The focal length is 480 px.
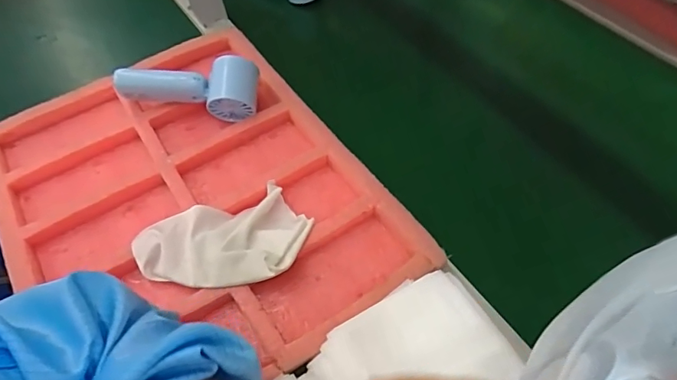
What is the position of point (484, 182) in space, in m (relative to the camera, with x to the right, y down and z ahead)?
(0.292, -0.015, 0.956)

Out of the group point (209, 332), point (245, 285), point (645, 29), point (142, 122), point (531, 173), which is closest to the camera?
point (209, 332)

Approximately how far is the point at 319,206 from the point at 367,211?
2.05 inches

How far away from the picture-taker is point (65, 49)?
0.722 meters

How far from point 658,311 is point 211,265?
13.21 inches

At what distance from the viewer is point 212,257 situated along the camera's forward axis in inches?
17.04

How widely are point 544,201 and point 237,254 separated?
0.689 m

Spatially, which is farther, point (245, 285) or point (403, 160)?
point (403, 160)

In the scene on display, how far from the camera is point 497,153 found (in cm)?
92.7

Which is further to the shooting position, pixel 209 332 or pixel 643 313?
pixel 209 332

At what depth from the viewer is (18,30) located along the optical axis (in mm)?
740

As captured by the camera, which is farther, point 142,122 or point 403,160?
point 403,160

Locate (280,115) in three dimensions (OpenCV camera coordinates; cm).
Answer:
(-6.5, -8.3, 54.6)

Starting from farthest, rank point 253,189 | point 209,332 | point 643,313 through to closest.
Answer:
point 253,189 > point 209,332 > point 643,313

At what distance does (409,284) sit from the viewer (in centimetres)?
40.5

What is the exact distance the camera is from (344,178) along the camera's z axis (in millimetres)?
498

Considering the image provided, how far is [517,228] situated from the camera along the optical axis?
95.1 centimetres

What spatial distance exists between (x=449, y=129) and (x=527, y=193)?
0.197m

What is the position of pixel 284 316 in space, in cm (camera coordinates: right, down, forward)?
(-4.7, 11.1, 41.7)

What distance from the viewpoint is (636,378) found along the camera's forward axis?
0.566 ft

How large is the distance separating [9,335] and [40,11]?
72.1 centimetres

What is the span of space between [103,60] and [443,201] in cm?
66.4

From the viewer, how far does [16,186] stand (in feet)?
1.696
